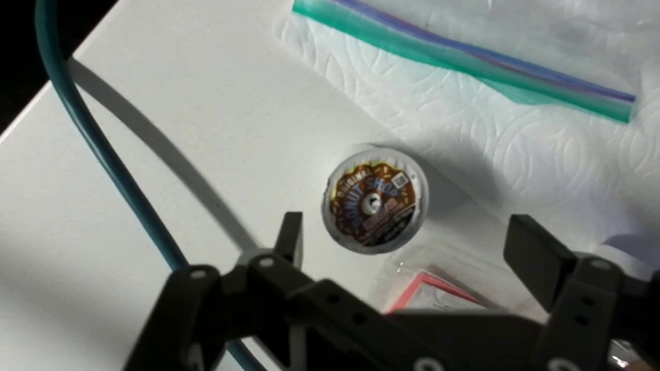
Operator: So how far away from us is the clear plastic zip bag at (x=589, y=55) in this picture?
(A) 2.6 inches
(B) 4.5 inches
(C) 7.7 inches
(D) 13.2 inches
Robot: C
